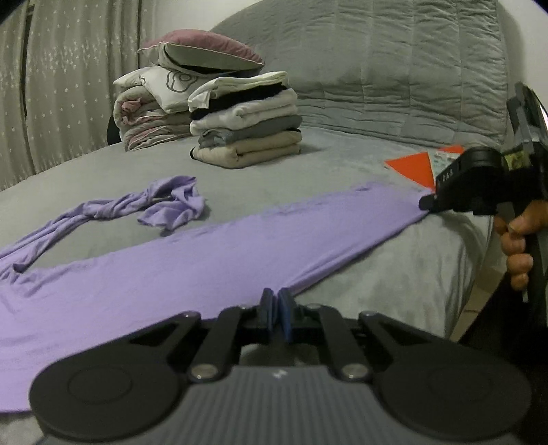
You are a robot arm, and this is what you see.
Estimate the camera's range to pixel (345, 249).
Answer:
around 20.2 cm
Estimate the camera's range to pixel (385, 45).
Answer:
around 52.7 cm
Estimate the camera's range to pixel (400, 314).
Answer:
around 14.4 cm
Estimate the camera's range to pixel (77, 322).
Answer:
around 13.2 cm
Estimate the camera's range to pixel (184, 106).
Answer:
around 85.6 cm
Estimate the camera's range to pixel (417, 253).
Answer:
around 19.6 cm
